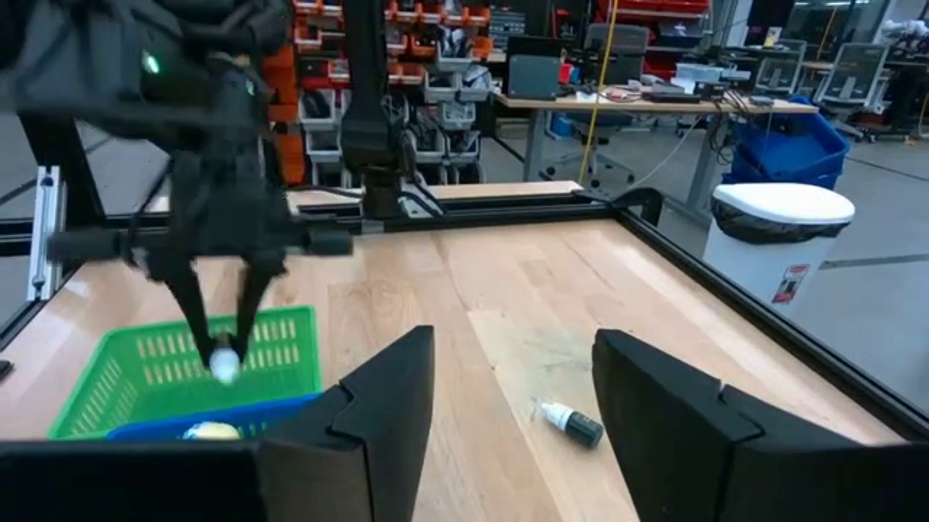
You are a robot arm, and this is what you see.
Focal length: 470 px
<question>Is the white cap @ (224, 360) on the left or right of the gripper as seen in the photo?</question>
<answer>Left.</answer>
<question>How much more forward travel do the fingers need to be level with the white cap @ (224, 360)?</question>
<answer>17.8 centimetres.</answer>
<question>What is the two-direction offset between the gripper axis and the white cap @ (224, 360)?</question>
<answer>17.6 centimetres left, then 11.7 centimetres down.</answer>
